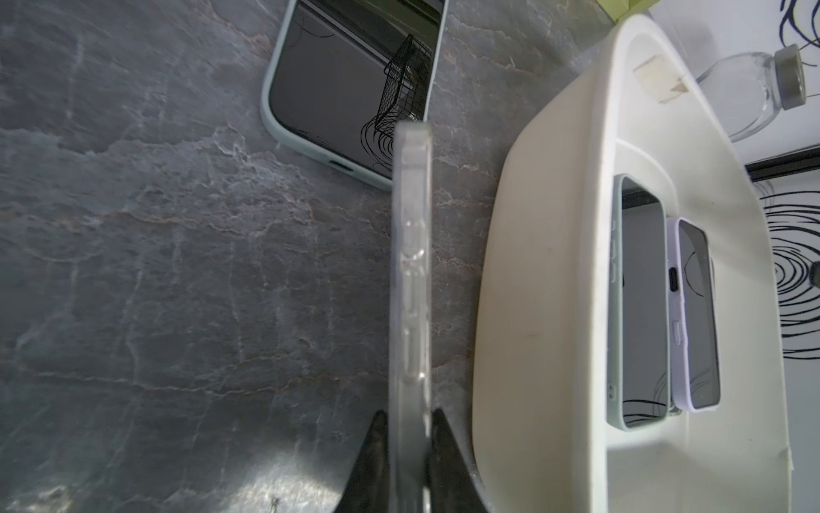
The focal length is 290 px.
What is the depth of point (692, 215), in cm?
29.6
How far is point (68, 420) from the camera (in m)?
0.085
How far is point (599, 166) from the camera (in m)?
0.106
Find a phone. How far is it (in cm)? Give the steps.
Position in the image: (351, 68)
Endpoints: (268, 66), (428, 97)
Size in pixels = sqrt((428 - 268)**2 + (97 - 66)**2) = 163 px
True size ~ 7.8 cm
Depth = focal length * true size / size in pixels = 290 * 7.8 / 163 = 13.9 cm
